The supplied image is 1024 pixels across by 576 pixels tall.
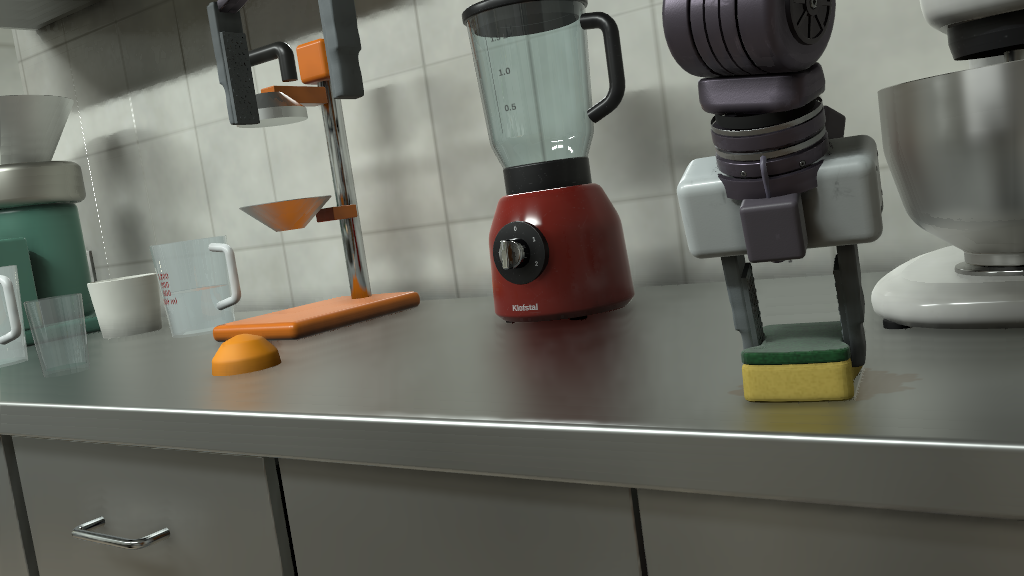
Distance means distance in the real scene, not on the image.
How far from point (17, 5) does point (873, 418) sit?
189.8 cm

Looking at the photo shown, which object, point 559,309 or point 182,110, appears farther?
point 182,110

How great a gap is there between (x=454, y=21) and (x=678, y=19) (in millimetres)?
931

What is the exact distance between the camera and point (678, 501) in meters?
0.554

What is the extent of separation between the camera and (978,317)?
646 mm

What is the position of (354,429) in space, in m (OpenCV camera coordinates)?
(-0.120, 0.108, 0.680)

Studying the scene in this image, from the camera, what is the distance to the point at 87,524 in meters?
0.950

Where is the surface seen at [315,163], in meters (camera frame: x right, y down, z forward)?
(-0.349, -0.221, 1.581)

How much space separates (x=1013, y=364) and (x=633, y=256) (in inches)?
28.07

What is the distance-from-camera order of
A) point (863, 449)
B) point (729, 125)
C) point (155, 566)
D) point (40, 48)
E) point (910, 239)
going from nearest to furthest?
1. point (863, 449)
2. point (729, 125)
3. point (155, 566)
4. point (910, 239)
5. point (40, 48)

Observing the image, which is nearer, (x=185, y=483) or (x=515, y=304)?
(x=185, y=483)

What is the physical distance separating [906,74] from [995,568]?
70.9cm

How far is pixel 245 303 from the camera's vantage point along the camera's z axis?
1.757 m

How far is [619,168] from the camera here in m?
1.241

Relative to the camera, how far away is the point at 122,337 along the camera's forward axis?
1561 mm

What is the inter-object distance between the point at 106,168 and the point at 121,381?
1.085m

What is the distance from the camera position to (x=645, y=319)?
3.092 ft

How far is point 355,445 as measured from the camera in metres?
0.682

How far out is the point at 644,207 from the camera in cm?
122.9

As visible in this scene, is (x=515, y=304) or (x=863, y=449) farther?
(x=515, y=304)

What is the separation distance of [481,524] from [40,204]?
1.419 meters

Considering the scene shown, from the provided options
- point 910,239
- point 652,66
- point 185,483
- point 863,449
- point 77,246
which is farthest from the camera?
point 77,246

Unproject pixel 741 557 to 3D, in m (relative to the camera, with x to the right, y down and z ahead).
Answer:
(0.138, 0.162, 0.536)
